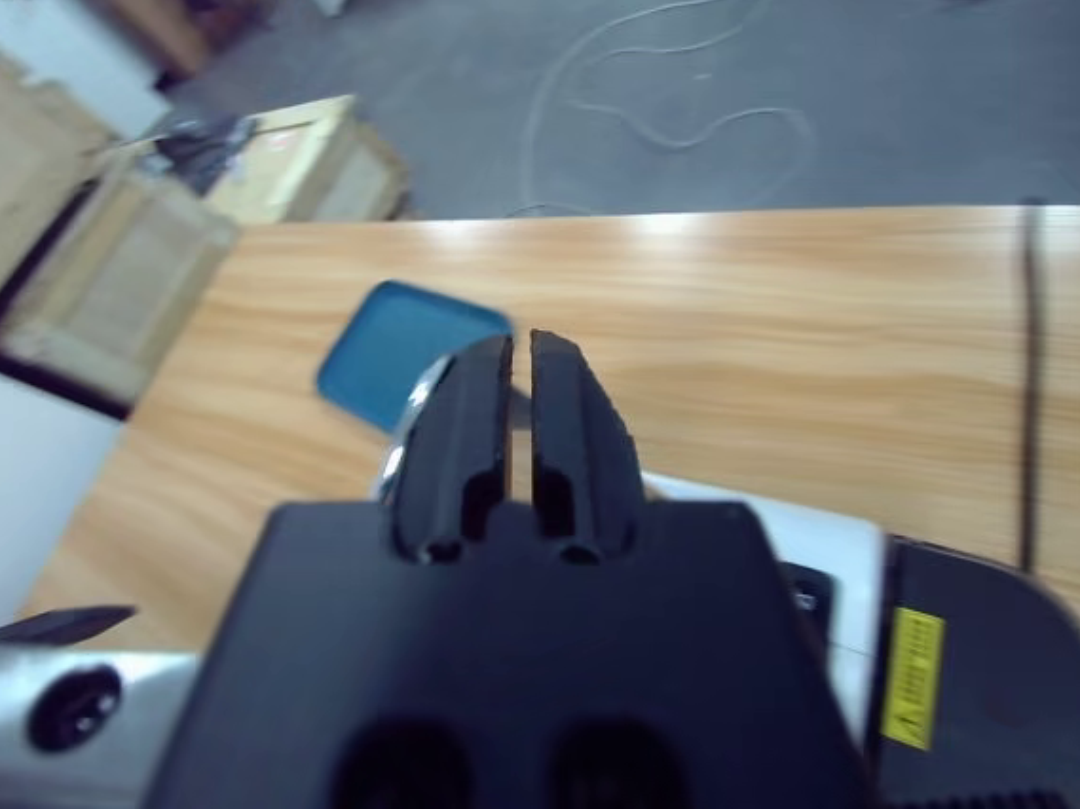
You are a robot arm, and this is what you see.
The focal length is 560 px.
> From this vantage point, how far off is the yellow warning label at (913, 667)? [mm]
About 203 mm
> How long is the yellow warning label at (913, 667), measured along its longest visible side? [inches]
About 1.8 in
